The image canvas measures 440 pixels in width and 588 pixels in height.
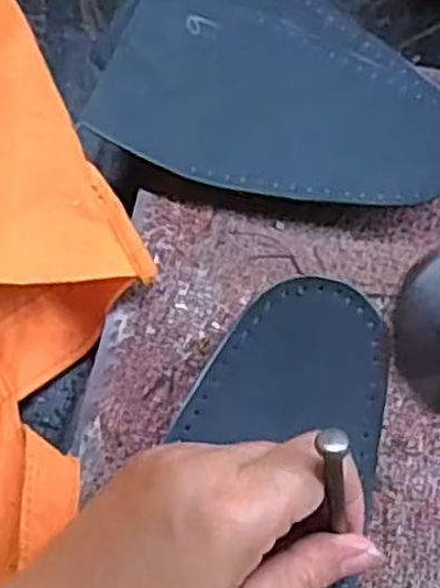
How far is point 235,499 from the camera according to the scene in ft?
0.798

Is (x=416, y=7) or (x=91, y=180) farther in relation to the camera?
(x=416, y=7)

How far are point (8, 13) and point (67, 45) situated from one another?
0.080m

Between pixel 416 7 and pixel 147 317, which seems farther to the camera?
pixel 416 7

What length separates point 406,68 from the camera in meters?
0.391

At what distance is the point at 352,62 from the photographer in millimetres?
393

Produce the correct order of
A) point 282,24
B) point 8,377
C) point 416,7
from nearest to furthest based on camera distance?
point 8,377
point 282,24
point 416,7

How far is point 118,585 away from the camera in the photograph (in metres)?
0.240

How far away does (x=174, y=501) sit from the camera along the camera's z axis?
24.5 cm

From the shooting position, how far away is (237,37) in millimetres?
397

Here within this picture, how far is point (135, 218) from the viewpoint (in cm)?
37.2

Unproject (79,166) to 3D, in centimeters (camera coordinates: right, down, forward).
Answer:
(-6.1, -5.4, 37.2)

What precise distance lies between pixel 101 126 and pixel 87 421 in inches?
5.01

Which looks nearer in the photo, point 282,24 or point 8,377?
point 8,377

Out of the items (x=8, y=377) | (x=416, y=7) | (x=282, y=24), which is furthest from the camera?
(x=416, y=7)

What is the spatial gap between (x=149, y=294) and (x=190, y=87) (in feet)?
0.315

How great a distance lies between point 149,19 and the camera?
1.296ft

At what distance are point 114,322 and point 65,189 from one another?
0.197 feet

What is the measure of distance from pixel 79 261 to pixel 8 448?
8.2 centimetres

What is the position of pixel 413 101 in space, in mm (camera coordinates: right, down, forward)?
(85, -83, 381)

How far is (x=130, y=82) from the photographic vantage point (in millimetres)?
381

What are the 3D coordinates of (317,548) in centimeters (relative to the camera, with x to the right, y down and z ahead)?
(3.2, 8.5, 26.9)

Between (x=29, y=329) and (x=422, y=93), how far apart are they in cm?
20.1
